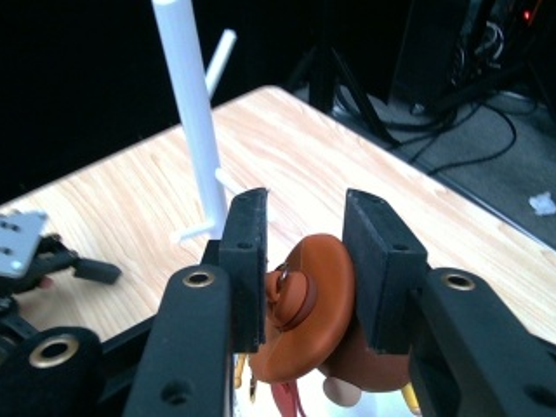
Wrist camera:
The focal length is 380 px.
Quick one: the spot at pixel (105, 134) nearer the lens than the spot at pixel (271, 32)?
Yes.
What is the depth value of the spot at pixel (252, 72)?
Estimated at 1.263 m.
Can you see whether the spot at pixel (145, 268) or the spot at pixel (14, 268) is farther from the camera?
Looks like the spot at pixel (145, 268).
How much distance separates the camera from the spot at pixel (350, 152)?
About 0.493 m.
Camera-to-spot at pixel (287, 211) range?
0.428 m, roughly.
Calculate the distance from the spot at pixel (145, 268) to the spot at pixel (14, 268).
Approximately 0.148 m.
